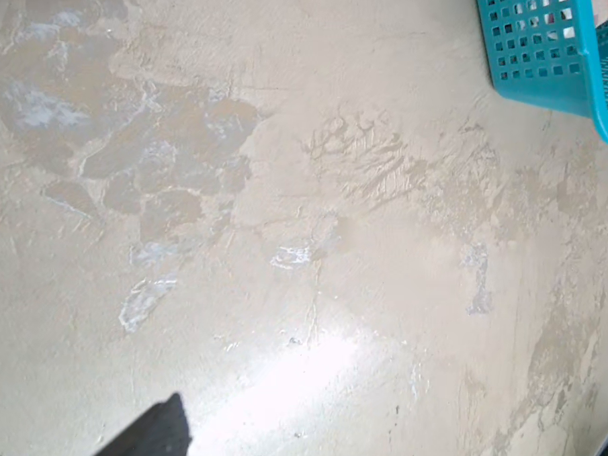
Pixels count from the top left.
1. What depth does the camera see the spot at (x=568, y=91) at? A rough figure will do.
0.26 m
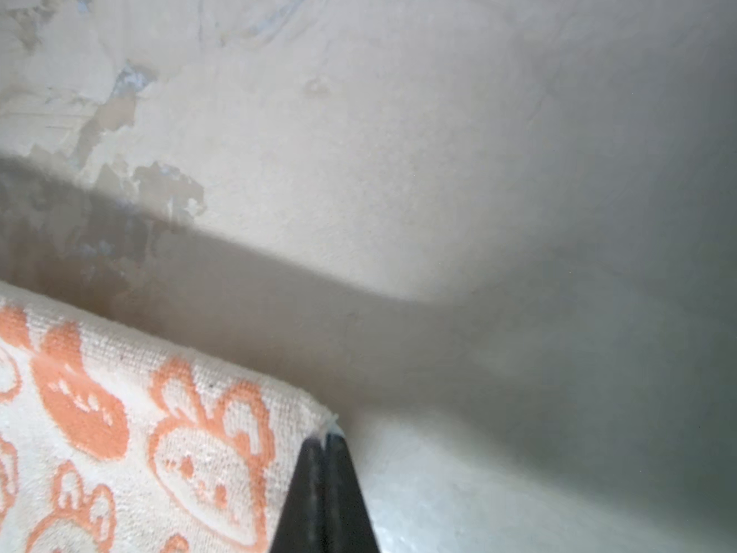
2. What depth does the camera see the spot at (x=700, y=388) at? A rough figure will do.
0.11 m
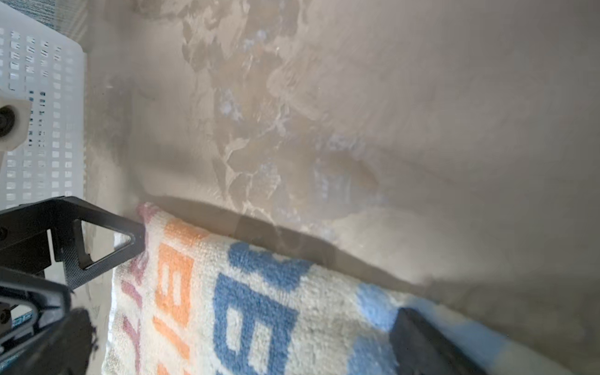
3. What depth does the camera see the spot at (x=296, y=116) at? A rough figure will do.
0.14 m
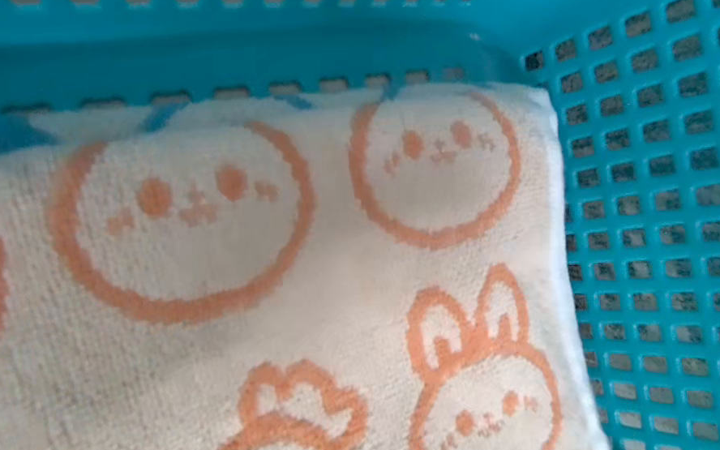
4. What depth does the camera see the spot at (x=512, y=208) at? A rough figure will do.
0.16 m
